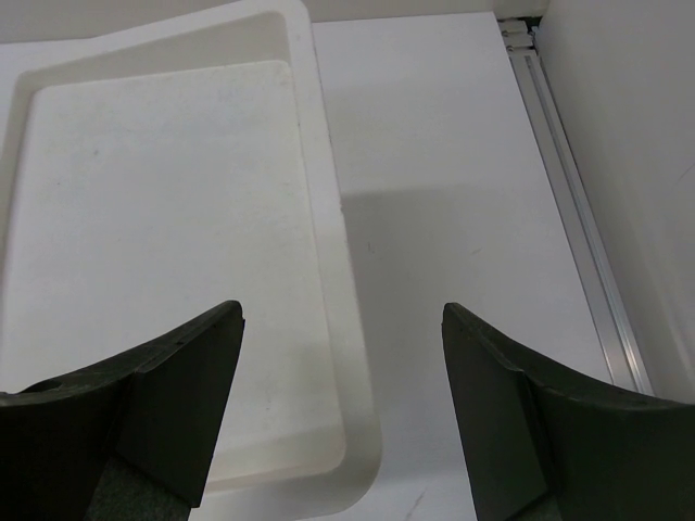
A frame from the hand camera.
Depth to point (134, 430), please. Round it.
8 cm
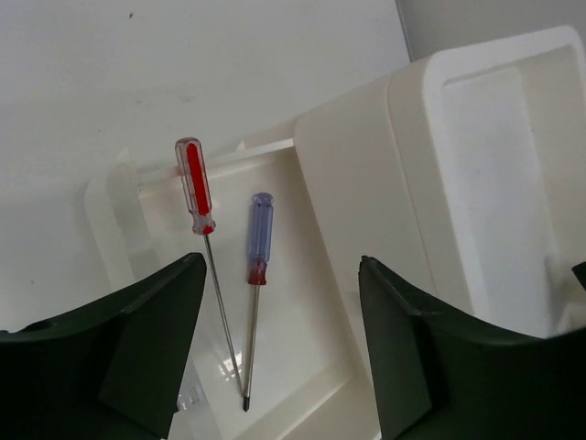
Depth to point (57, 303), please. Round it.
27 cm
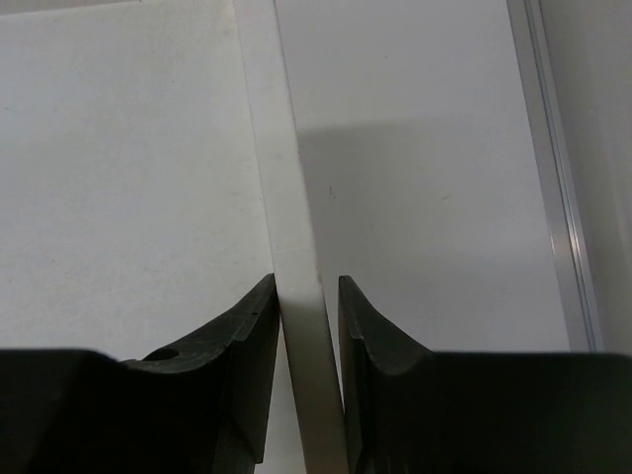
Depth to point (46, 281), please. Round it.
15 cm
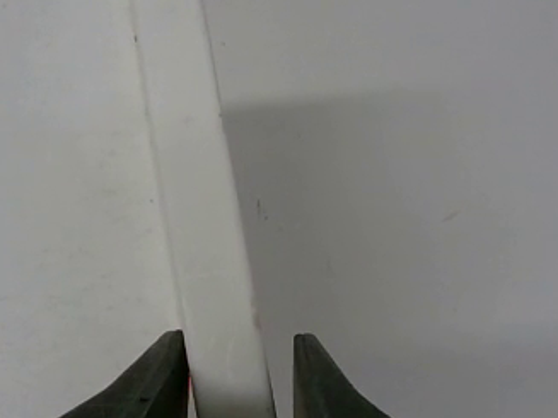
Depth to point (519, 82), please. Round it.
47 cm
